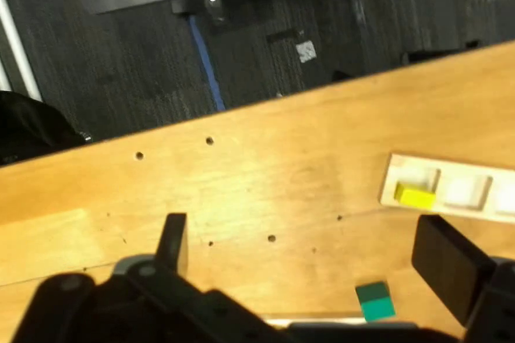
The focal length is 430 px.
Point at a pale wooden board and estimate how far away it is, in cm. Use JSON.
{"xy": [440, 169], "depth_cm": 42.9}
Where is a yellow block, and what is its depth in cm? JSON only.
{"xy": [416, 198], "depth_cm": 42.8}
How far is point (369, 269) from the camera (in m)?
0.480
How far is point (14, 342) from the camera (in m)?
0.089
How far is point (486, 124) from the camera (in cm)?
42.2
